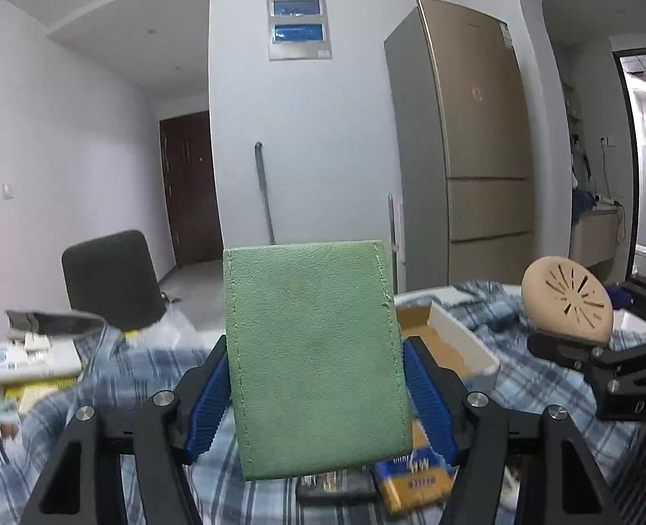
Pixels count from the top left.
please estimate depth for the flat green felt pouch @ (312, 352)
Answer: 10.8 centimeters
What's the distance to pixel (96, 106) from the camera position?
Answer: 176.7 centimeters
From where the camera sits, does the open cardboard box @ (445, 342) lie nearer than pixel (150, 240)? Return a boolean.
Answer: true
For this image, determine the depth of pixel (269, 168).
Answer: 137.6 centimeters
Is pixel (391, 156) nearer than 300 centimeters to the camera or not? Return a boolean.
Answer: true
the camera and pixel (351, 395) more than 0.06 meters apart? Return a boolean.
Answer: true
